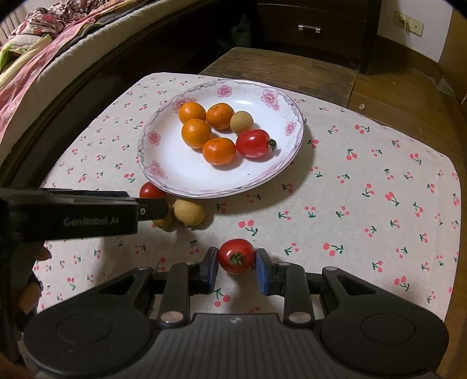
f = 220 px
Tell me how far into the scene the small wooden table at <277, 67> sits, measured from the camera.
34.4 cm
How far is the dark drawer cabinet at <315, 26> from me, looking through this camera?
62.1 cm
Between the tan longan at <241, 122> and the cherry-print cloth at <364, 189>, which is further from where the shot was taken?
The tan longan
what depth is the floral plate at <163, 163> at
23.6 cm
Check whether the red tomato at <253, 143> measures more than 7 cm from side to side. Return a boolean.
False
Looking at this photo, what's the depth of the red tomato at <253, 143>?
21.0 cm
